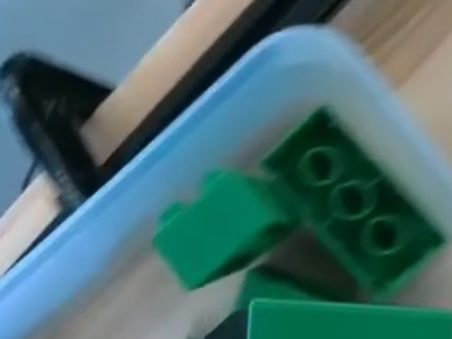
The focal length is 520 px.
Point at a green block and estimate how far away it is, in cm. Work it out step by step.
Location: (368, 224)
Endpoints: (288, 136), (413, 273)
Size in the image = sqrt((413 - 288)^2 + (273 - 136)^2) = 185 px
True size: about 6.4 cm
Distance from the camera = focal length * true size / size in the image = 520 * 6.4 / 185 = 18.0 cm
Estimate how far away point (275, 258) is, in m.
0.204
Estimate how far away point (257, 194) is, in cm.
14.1
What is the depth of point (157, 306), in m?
0.216
